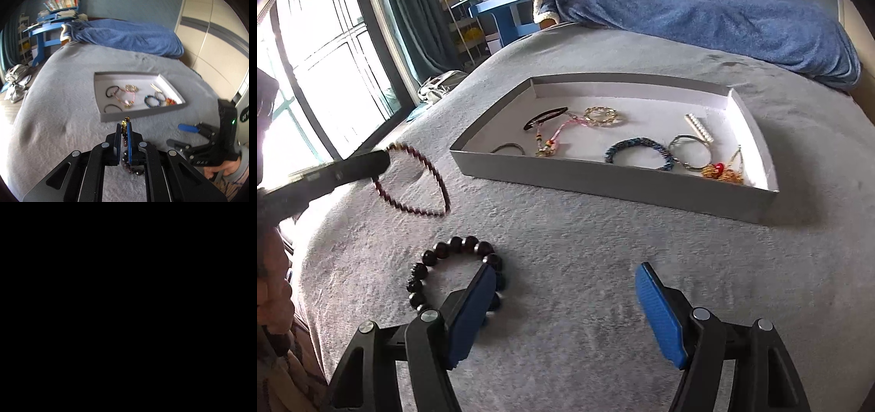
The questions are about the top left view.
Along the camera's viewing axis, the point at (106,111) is 248 mm out.
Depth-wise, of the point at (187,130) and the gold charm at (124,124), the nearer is the gold charm at (124,124).
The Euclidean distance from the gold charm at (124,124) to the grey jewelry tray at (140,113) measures 127 mm.
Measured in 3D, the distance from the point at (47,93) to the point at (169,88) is 458 mm.
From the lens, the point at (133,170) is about 149 mm away.
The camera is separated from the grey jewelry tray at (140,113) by 243 mm.
